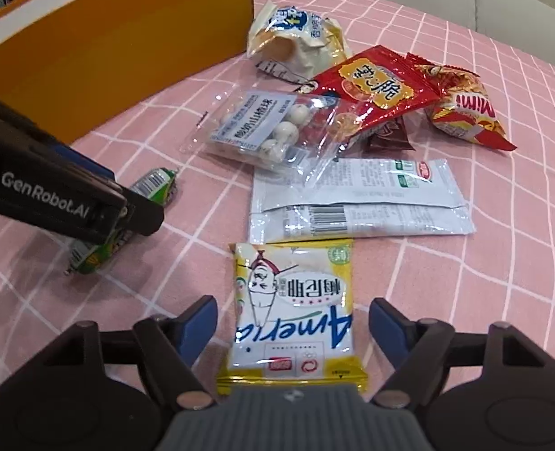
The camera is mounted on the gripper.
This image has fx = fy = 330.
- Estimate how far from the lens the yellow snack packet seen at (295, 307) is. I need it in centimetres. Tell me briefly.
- Looks like 15.7 centimetres.
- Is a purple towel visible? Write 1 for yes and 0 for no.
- 0
